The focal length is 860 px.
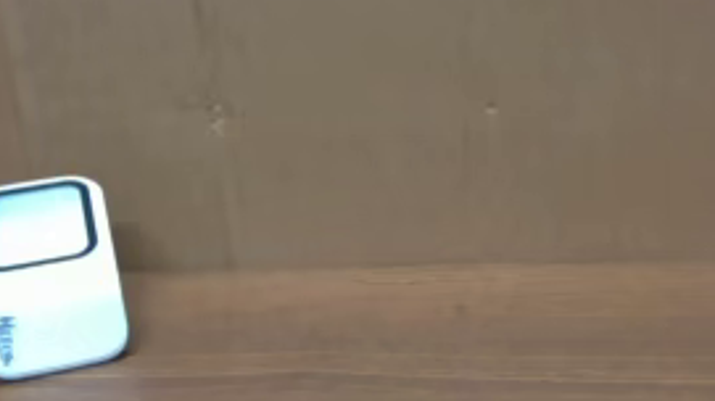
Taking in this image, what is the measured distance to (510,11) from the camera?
1.884 ft

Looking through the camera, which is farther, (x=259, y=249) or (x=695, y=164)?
(x=259, y=249)

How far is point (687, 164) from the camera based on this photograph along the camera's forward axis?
59.2 centimetres

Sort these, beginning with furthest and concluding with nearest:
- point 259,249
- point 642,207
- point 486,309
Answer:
point 259,249 → point 642,207 → point 486,309

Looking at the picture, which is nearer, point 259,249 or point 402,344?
point 402,344

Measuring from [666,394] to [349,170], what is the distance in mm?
272

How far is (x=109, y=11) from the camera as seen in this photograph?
606mm

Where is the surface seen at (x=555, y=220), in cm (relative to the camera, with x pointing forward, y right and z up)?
(61.6, 14.1, -1.5)

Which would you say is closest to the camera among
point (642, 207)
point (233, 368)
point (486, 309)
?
point (233, 368)

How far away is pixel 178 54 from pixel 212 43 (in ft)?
0.087

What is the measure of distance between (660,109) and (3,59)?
18.18 inches

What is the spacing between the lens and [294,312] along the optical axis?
1.899 feet

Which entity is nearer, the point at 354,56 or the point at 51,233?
the point at 51,233

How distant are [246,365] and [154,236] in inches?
7.29

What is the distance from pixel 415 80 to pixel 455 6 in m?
0.054

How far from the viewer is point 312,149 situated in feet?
2.039

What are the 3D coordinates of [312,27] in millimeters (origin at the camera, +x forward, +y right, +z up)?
(593, -30, 115)

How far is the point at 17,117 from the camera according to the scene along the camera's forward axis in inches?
25.22

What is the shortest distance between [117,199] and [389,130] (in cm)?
21.5

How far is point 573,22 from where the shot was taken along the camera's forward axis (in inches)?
22.48

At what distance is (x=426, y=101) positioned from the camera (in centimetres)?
60.0

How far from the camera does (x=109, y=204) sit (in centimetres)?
65.6

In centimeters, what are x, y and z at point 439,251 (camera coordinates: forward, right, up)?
(63.5, 6.0, -3.9)
